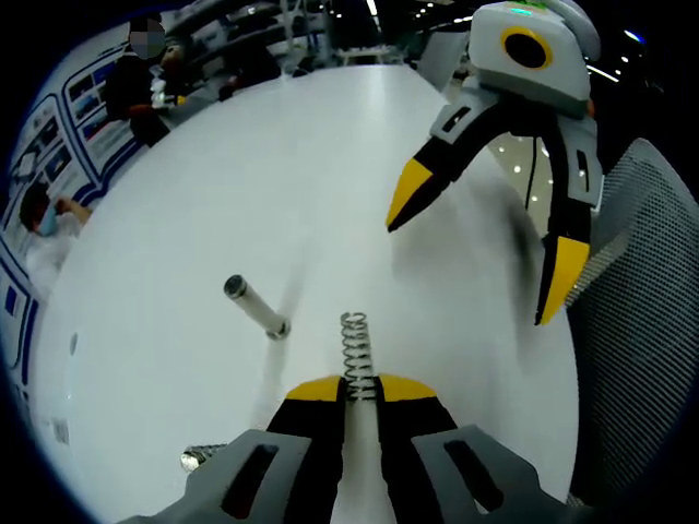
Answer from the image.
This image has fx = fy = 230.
What is the distance between the camera and pixel 213,173? -> 29.0 cm
Distance from camera to the upright pin located at 253,307: does it exceed 20 cm? -> no
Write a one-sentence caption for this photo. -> A gripper with yellow-tipped fingers holds a small part over a white table while a second gripper hovers nearby.
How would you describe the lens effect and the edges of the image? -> Wide fisheye view with dark corners
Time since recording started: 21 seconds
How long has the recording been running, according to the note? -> 21 seconds
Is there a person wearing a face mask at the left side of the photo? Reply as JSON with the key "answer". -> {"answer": "yes"}
What distance separates pixel 225,192 from the camera? -> 24.7 cm
